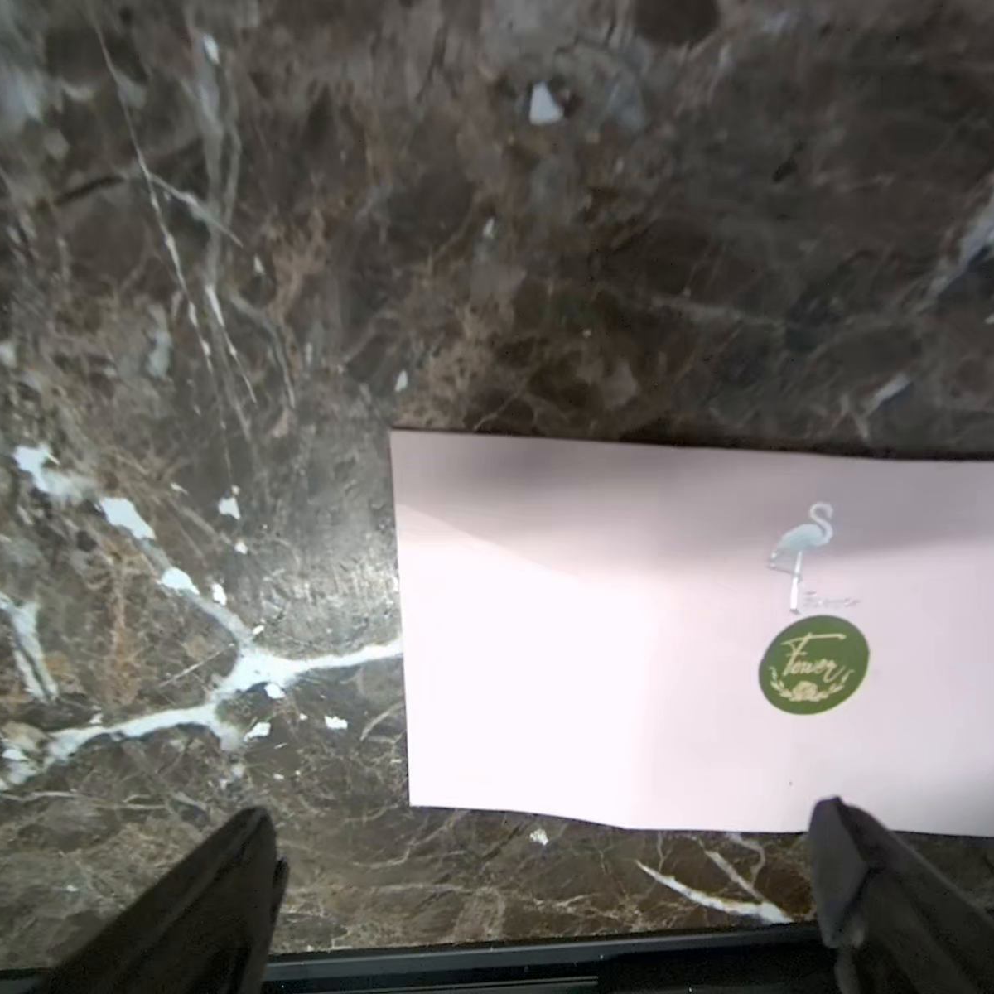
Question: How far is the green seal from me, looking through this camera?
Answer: Maybe 15.8 cm.

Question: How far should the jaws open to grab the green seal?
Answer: Around 3.0 cm across.

